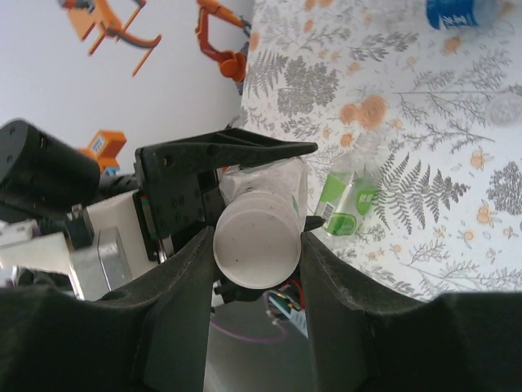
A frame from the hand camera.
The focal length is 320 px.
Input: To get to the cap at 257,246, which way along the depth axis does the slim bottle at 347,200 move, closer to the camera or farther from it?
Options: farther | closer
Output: closer
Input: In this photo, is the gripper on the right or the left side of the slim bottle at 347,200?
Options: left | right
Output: left
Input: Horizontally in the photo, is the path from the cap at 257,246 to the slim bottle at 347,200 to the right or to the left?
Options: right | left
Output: right
